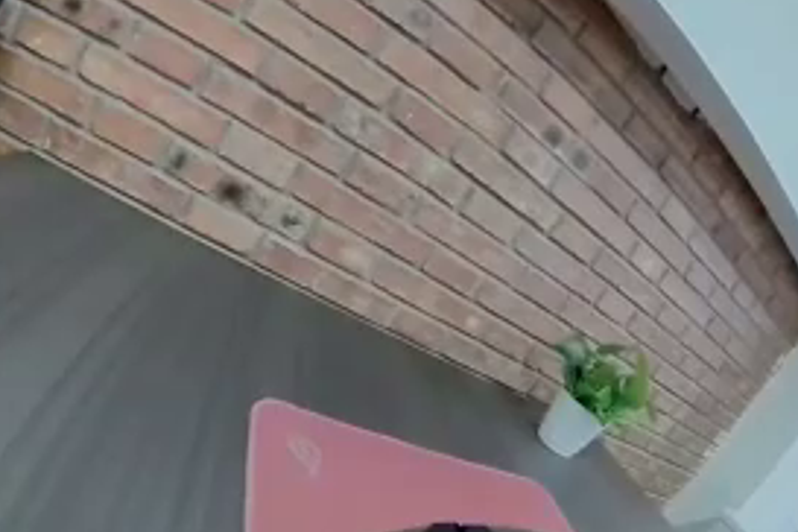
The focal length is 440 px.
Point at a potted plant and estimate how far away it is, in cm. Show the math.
Position in the image: (609, 378)
Opposite edges: (590, 442), (609, 345)
Size in pixels = sqrt((609 - 590)**2 + (442 - 345)**2) = 99 px
Real size ~ 17.1 cm
Distance = focal length * real size / size in pixels = 440 * 17.1 / 99 = 76.0 cm
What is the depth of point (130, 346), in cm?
32.5
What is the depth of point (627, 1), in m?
0.566
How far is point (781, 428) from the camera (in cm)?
115.8
